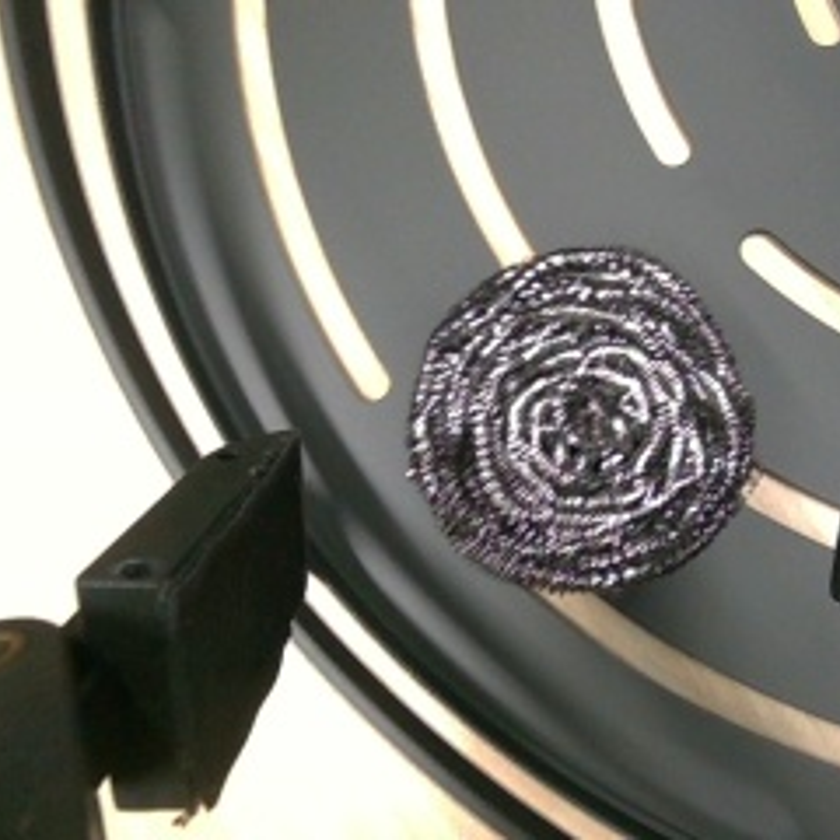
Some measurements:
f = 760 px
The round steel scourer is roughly 2 inches across.
